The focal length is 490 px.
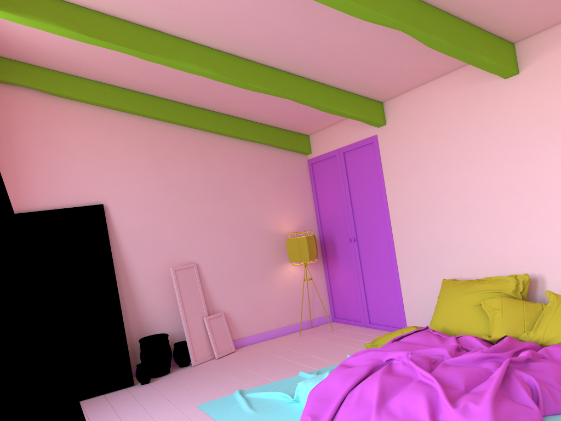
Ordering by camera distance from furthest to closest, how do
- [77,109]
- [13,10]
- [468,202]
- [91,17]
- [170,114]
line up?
[170,114] → [77,109] → [468,202] → [91,17] → [13,10]

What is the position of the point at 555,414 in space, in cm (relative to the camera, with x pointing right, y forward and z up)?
(167, 296, -121)

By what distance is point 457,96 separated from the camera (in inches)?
200

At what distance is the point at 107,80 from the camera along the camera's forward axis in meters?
6.05

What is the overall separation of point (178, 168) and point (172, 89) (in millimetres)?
1070

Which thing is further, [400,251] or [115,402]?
[400,251]

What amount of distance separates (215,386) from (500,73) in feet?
13.9

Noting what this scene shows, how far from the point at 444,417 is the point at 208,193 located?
184 inches

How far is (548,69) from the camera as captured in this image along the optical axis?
422cm

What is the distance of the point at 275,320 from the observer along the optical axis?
23.5 ft

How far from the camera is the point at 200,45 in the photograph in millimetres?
4946

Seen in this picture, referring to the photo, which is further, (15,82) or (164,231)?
(164,231)

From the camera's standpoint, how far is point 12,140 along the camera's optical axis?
18.8 ft

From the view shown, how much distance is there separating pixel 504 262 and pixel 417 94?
2.10 m

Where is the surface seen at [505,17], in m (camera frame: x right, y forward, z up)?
(1.89, 4.07, 1.66)

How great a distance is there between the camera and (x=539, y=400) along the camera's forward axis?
2944mm

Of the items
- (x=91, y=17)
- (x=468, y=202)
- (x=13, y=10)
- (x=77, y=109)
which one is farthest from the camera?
(x=77, y=109)

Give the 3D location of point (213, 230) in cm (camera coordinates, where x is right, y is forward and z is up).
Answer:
(-93, 682, -20)

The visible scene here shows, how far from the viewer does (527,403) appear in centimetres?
286

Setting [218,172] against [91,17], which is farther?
[218,172]

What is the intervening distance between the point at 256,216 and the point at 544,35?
167 inches

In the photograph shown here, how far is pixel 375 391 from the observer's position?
3.37 metres

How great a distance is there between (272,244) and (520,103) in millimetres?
3901
